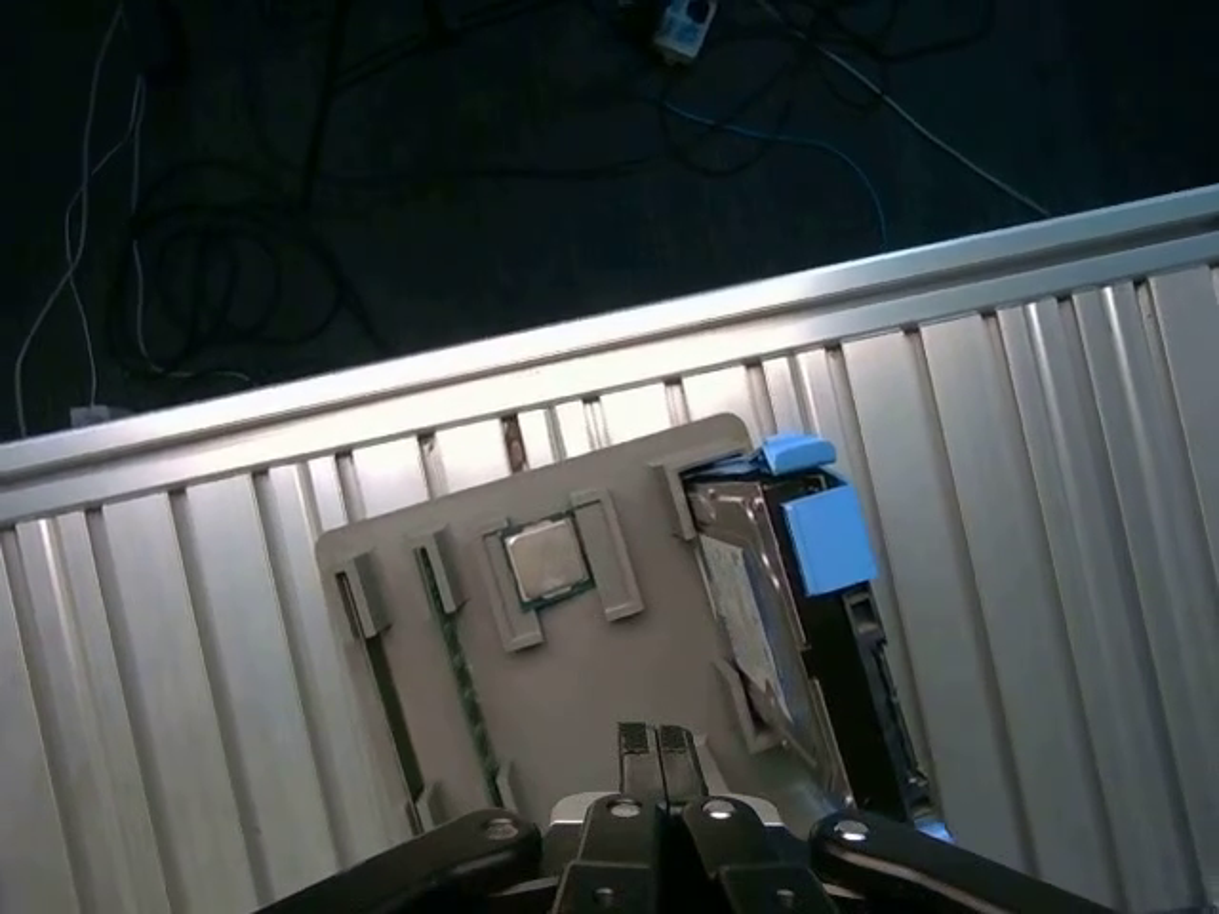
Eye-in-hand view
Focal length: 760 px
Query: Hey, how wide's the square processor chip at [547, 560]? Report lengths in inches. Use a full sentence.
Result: A grasp on the square processor chip at [547, 560] requires a jaw opening of about 1.2in.
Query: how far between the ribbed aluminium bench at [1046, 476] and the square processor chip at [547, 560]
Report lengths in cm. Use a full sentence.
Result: Going straight from the ribbed aluminium bench at [1046, 476] to the square processor chip at [547, 560] covers 24.7cm.
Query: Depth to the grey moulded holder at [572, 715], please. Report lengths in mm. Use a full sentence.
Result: From the viewpoint of this photo, the grey moulded holder at [572, 715] is 347mm away.
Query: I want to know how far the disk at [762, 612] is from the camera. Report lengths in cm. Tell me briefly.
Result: The camera is separated from the disk at [762, 612] by 23.9cm.
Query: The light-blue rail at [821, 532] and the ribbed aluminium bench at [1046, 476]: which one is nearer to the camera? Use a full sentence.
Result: Of the light-blue rail at [821, 532] and the ribbed aluminium bench at [1046, 476], nearest the camera position is the light-blue rail.
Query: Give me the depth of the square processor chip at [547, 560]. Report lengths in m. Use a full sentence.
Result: The distance from the camera to the square processor chip at [547, 560] is 0.340m.
